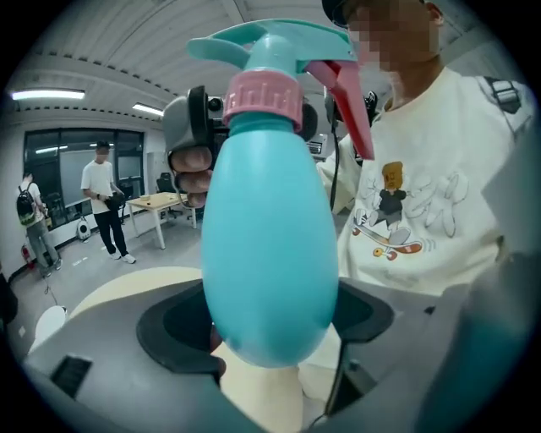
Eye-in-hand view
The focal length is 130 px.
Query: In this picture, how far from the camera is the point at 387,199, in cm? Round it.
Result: 19 centimeters.
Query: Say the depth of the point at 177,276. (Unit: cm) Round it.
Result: 57 centimeters.
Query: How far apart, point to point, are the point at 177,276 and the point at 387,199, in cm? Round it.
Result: 89 centimeters.
